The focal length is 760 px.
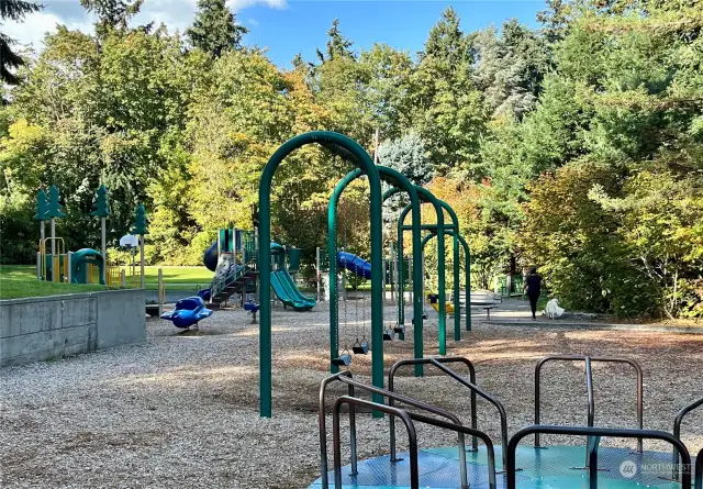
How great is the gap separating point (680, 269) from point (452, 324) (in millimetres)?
5433

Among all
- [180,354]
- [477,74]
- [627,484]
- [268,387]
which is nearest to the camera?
[627,484]

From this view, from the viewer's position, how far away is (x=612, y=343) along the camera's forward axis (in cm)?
1414

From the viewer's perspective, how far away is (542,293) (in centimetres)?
3095

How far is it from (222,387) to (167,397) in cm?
82

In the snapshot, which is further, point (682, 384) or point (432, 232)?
point (432, 232)

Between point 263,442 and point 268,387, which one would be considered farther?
point 268,387

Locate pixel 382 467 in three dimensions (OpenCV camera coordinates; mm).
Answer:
(219, 1559, 5285)

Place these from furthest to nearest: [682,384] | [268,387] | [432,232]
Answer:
[432,232] > [682,384] > [268,387]

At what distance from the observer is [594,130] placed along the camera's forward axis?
84.4 ft

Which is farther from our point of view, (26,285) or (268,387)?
(26,285)

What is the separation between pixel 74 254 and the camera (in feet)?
65.6

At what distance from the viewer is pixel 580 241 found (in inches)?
806

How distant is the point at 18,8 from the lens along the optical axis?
2077cm

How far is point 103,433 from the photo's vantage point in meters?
6.82

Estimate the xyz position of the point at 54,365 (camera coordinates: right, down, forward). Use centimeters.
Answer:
(-443, 180, 1127)

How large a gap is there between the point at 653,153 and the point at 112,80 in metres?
34.7

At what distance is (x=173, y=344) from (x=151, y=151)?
35.4 metres

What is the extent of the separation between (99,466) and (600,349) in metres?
9.70

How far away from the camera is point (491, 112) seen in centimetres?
5078

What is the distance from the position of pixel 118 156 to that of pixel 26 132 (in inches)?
225

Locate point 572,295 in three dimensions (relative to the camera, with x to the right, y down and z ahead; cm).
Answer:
(598, 137, 2042)

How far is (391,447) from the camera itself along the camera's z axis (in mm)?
5422
